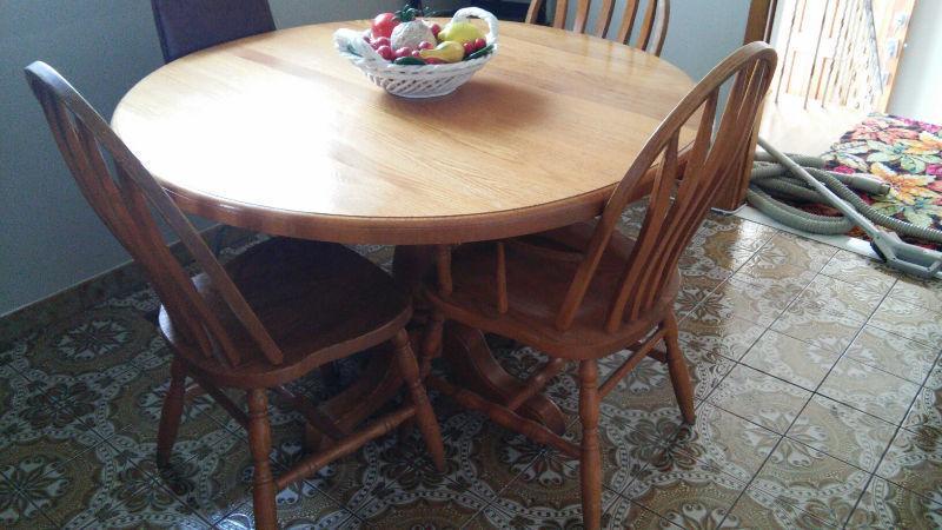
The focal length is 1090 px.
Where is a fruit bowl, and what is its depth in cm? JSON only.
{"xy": [416, 73], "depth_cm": 197.9}
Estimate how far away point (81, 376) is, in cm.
241.6
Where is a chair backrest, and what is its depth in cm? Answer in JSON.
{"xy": [139, 224], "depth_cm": 166.7}
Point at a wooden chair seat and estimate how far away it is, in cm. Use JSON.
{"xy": [548, 292], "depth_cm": 196.8}
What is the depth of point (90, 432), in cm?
224.6
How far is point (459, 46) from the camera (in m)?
2.024
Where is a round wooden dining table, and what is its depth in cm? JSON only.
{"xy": [399, 153], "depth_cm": 184.2}
